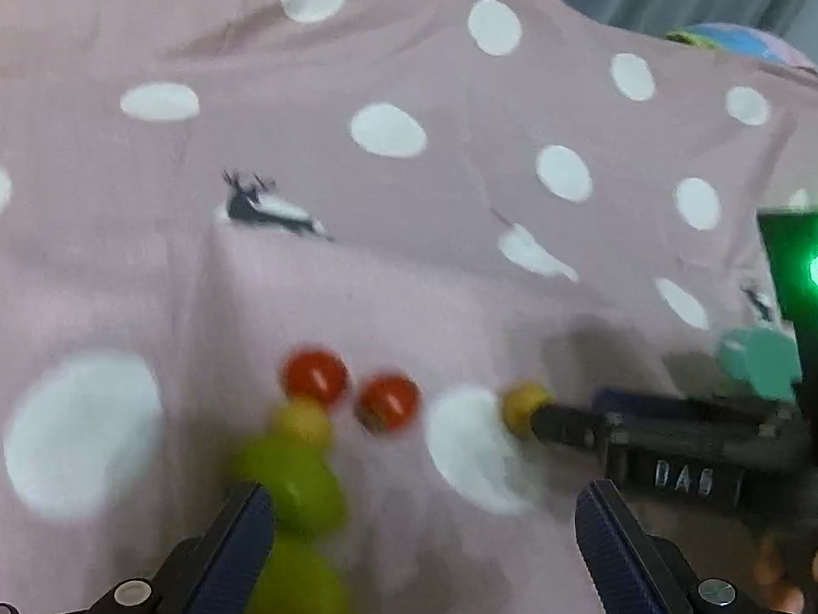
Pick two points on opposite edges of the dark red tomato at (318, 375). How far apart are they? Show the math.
Actual size ≈ 2.9 cm
Endpoints: (283, 367), (348, 383)
Size in pixels = sqrt((348 - 283)^2 + (383 - 367)^2) = 67 px
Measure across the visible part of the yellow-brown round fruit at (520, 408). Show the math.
Actual size ≈ 2.8 cm
Endpoints: (508, 429), (536, 383)
Size in pixels = sqrt((536 - 508)^2 + (429 - 383)^2) = 54 px
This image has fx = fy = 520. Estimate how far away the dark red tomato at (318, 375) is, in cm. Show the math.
Depth = focal length * actual size / size in pixels = 520 * 2.9 / 67 = 22.5 cm
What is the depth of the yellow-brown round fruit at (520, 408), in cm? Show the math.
Depth = focal length * actual size / size in pixels = 520 * 2.8 / 54 = 27.0 cm
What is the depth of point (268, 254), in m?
0.25
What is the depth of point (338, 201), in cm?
35.1
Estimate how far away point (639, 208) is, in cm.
55.1
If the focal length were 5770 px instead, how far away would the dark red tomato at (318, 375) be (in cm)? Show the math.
Depth = focal length * actual size / size in pixels = 5770 * 2.9 / 67 = 249.7 cm
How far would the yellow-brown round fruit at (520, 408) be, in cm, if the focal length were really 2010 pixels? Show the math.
Depth = focal length * actual size / size in pixels = 2010 * 2.8 / 54 = 104.2 cm
